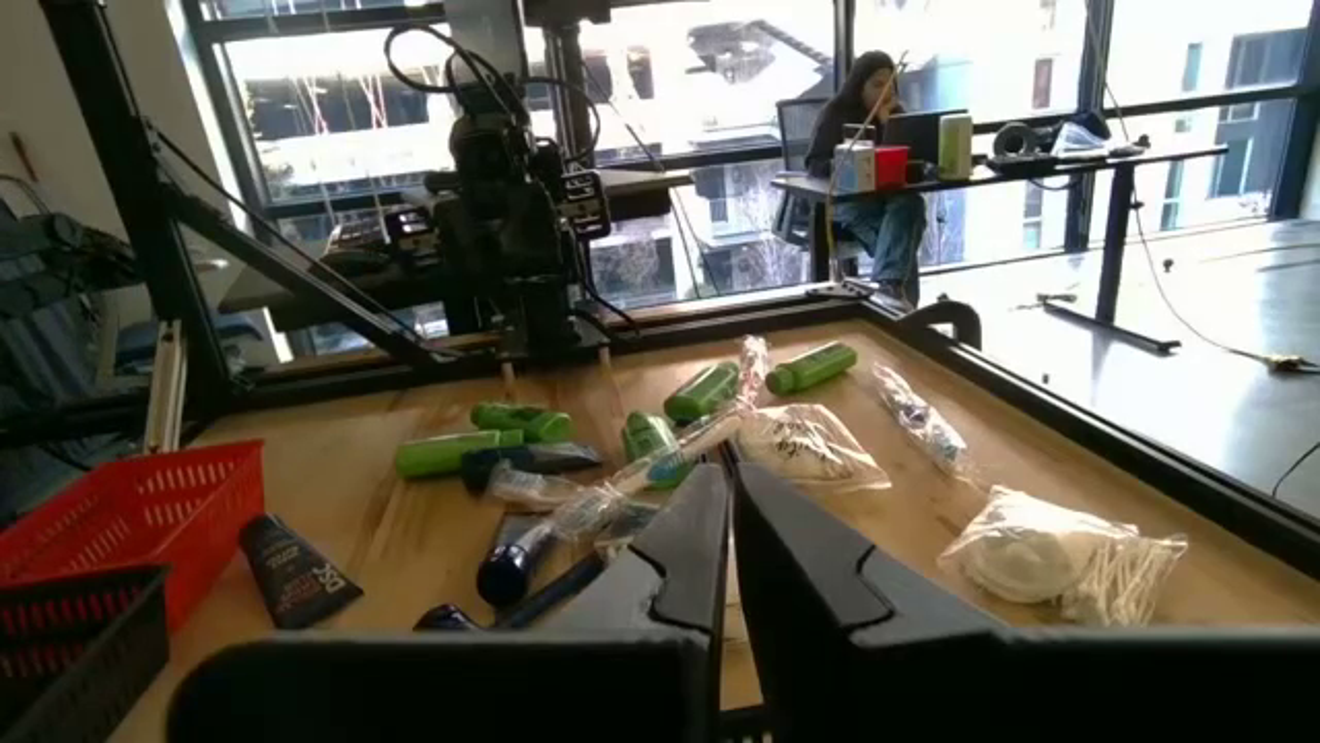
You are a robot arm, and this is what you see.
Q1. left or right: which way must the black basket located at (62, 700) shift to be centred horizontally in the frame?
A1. Right

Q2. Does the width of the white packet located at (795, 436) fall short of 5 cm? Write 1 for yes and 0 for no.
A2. 0

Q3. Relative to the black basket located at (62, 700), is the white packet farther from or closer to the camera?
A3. Farther

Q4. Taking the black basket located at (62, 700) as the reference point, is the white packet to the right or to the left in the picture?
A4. Right

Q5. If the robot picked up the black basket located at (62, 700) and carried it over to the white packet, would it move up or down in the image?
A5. Up

